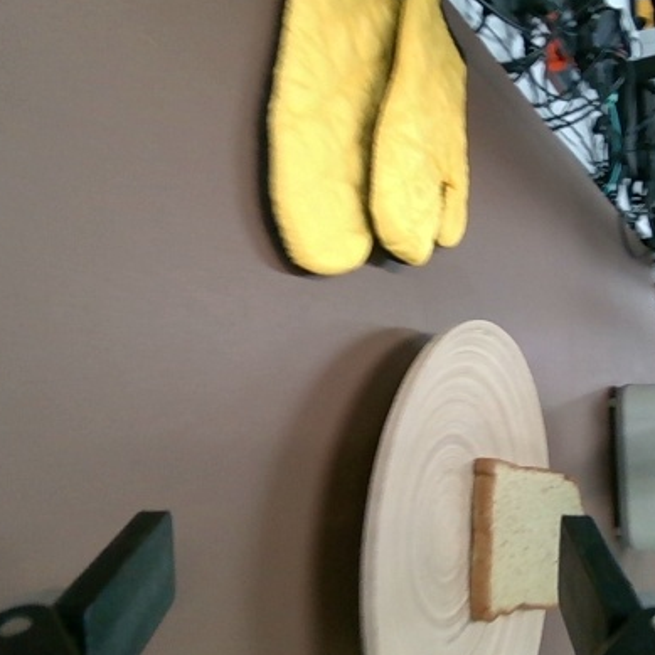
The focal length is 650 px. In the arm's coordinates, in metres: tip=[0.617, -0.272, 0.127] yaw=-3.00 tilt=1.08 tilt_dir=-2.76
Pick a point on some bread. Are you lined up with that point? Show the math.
Bread: at (519, 500)
Spot straight below the gripper: (43, 484)
Offset right in the image: about 0.353 m
Offset up in the image: about -0.068 m
Image right, in the arm's axes = (cos(yaw), sin(yaw)) = (cos(-3.00), sin(-3.00)) = (-0.990, -0.141)
Image up, in the arm's axes = (-sin(yaw), cos(yaw)) = (0.141, -0.990)
Move = offset right * image right + offset up * image up = 0.353 * (-0.990, -0.141) + (-0.068) * (0.141, -0.990) = (-0.359, 0.018) m
New position = tip + move = (0.617, -0.272) + (-0.359, 0.018) = (0.258, -0.254) m
Length of the move = sqrt((-0.359)^2 + 0.018^2) = 0.359 m
Lined up (within 0.02 m)? 0.359 >= 0.02, so no
